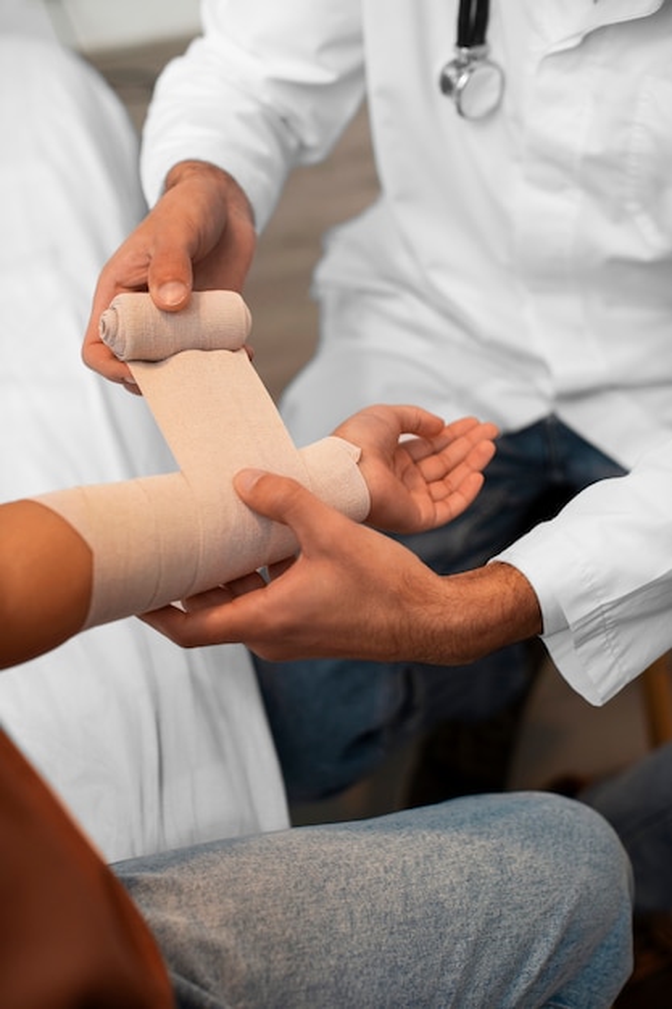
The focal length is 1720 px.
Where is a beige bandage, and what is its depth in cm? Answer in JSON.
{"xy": [205, 453], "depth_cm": 101.4}
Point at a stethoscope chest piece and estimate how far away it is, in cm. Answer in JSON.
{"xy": [472, 83], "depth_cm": 121.5}
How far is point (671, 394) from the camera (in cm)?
127.1
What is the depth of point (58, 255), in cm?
129.4
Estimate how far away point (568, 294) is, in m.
1.267
